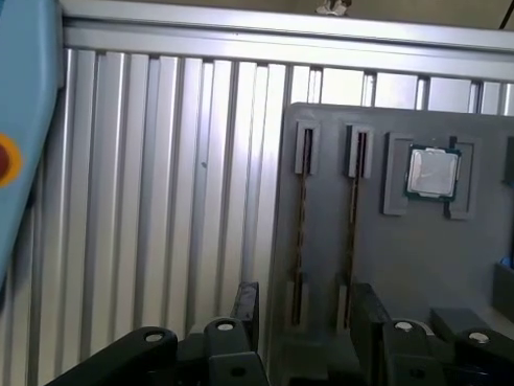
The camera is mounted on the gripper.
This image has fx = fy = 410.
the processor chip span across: 3.4 centimetres
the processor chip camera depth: 28.4 centimetres
